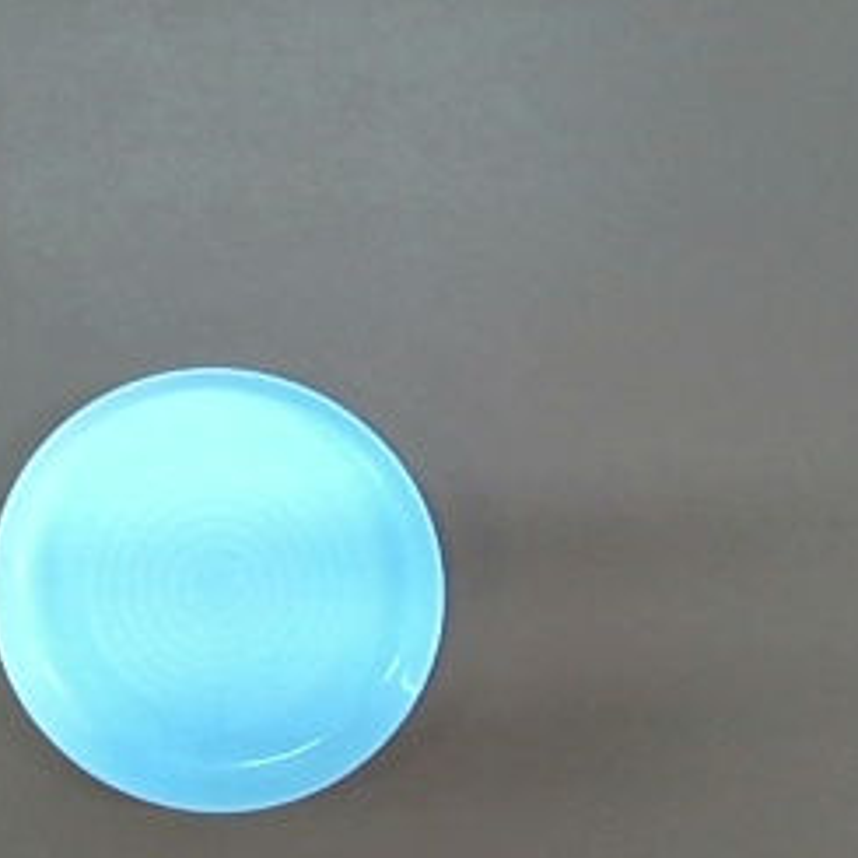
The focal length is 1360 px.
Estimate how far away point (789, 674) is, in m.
0.566
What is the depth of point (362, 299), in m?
0.539
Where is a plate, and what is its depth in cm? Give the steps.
Position in the image: (215, 576)
Endpoints: (217, 369), (217, 810)
Size in the image = 810 − 369 = 441 px
Real size ≈ 18.4 cm
Distance = focal length × real size ÷ size in the image = 1360 × 18.4 ÷ 441 = 56.7 cm
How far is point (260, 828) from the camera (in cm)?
59.1
